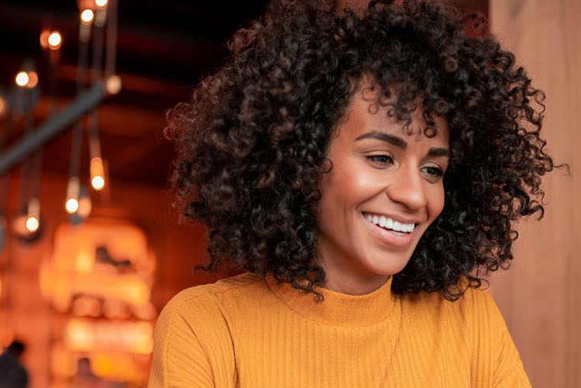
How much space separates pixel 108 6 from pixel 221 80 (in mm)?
3663

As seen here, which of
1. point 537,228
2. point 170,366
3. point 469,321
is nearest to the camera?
point 170,366

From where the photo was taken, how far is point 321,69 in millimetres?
1606

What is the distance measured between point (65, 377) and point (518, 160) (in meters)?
8.63

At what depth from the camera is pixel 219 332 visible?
1.44 meters

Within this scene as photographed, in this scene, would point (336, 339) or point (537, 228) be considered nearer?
point (336, 339)

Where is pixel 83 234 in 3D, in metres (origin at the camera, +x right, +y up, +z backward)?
(-2.14, -0.43, -9.84)

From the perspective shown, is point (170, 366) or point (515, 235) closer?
point (170, 366)

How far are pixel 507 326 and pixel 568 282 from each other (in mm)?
261

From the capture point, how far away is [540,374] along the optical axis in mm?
2256

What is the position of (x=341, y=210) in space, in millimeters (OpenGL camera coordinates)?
(84, -27, -1539)

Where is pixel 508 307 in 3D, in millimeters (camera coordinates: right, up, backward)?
(568, -296, -2411)

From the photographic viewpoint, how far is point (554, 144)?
2306 mm

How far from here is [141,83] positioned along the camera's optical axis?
257 inches

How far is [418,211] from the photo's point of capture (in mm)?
1516

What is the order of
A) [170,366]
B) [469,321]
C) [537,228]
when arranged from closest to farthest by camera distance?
[170,366], [469,321], [537,228]

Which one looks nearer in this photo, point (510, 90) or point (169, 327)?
point (169, 327)

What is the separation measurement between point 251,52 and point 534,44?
101cm

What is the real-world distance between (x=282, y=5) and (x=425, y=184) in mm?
460

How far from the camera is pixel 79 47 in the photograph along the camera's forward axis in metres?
6.24

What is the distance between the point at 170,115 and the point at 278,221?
1.58ft

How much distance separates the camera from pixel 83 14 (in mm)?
3954

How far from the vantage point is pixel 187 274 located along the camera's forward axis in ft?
33.6
